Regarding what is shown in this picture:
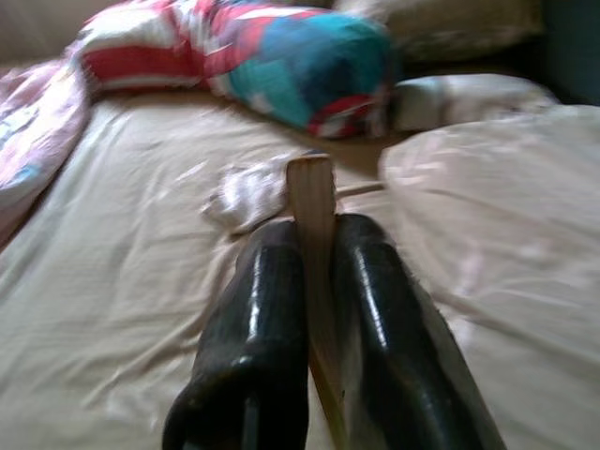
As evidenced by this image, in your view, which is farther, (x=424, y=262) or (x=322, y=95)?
(x=322, y=95)

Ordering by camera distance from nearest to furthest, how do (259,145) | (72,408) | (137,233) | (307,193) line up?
(307,193) < (72,408) < (137,233) < (259,145)

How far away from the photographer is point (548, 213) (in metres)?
0.373

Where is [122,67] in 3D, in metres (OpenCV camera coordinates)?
(-0.423, -0.377, 0.907)

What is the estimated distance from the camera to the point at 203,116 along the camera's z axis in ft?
2.707

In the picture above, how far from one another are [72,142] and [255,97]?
1.354 feet

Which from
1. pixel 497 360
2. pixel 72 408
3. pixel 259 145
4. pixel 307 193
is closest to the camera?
pixel 307 193

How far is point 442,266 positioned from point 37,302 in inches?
21.15

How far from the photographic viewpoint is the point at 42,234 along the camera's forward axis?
0.622 m

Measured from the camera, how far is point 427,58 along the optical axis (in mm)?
806

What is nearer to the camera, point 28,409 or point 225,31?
point 28,409

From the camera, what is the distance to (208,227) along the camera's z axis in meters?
0.591

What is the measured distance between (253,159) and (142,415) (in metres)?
0.446

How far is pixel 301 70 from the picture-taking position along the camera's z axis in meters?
0.606

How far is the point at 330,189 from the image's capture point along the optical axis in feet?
0.293

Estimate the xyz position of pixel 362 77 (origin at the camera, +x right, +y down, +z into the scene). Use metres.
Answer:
(0.107, -0.231, 0.592)

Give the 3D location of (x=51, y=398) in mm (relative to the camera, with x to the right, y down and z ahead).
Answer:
(-274, 198, 418)

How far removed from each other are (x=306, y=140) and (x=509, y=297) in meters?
0.468

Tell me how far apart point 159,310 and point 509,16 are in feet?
2.808

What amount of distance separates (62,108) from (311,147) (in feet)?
1.954

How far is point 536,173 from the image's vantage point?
417 millimetres

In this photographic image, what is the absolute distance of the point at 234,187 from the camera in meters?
0.622

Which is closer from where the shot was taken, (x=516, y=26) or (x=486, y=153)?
(x=486, y=153)
